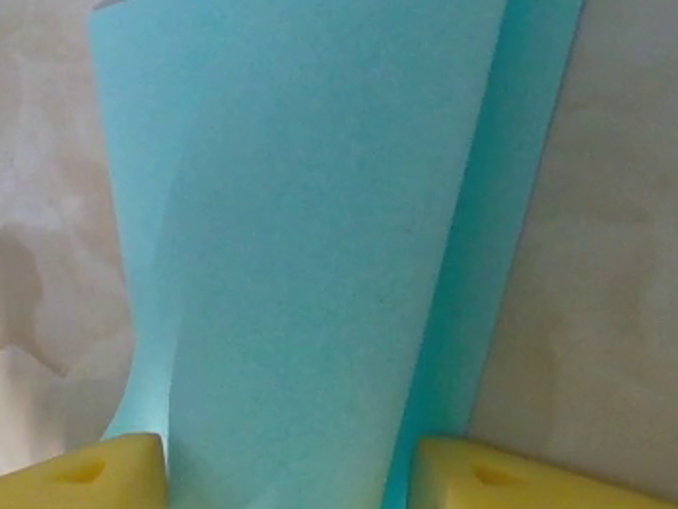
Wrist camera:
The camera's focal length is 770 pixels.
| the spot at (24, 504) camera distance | 7.3cm |
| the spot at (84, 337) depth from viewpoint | 13.6cm |
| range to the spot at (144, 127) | 11.1cm |
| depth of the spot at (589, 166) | 7.4cm |
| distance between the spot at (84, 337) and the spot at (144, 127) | 4.5cm |
